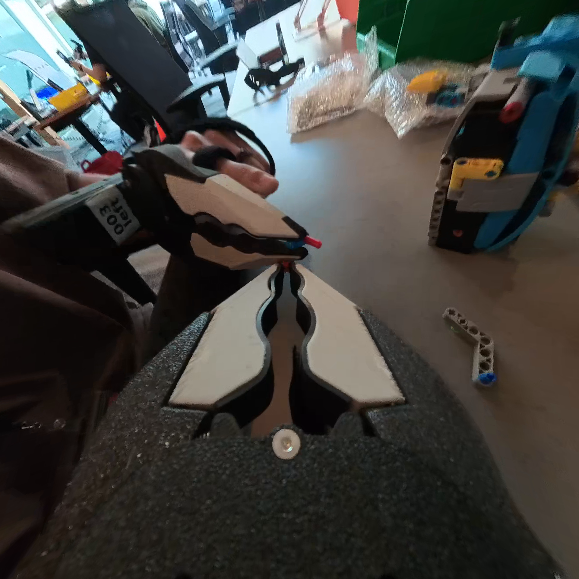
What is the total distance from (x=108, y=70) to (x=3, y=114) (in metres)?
4.837

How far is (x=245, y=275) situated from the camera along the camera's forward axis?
264mm

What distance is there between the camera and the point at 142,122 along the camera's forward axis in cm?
289.7

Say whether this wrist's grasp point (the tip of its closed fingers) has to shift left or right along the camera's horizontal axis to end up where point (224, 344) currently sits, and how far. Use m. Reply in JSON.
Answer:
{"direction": "left", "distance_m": 0.021}

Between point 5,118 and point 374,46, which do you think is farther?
point 5,118

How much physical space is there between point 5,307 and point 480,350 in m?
0.405

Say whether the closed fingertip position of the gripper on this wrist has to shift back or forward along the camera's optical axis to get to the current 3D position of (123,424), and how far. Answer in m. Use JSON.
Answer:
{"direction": "back", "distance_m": 0.093}

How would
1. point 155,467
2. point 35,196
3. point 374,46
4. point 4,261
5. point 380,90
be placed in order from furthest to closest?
point 374,46
point 380,90
point 35,196
point 4,261
point 155,467

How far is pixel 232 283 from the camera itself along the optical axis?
0.797ft

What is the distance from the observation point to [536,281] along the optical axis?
167 millimetres

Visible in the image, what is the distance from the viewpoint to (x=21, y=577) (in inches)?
1.53

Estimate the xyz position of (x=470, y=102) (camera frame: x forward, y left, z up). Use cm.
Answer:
(12.3, -9.2, 9.5)

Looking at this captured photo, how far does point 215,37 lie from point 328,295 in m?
3.170

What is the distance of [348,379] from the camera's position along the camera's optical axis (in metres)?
0.069

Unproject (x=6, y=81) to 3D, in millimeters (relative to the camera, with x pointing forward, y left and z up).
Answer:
(3532, 4115, 3028)

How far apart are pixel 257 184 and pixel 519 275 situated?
0.194 m

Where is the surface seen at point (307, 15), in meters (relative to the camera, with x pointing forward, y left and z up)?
(0.883, -0.064, 0.995)

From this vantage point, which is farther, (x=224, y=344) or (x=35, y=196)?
(x=35, y=196)

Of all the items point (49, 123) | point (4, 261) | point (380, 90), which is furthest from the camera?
point (49, 123)

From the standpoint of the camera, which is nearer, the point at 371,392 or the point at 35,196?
the point at 371,392

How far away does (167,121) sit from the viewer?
99.3 centimetres

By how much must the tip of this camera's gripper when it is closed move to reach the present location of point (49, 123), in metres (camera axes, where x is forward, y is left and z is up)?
(2.215, 2.342, 1.599)

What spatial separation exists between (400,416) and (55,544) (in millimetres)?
72

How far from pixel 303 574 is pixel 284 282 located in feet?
0.690

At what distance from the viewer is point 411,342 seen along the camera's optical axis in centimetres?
17.2

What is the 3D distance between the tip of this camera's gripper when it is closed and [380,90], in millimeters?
330

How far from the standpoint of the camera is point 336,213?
27.3 cm
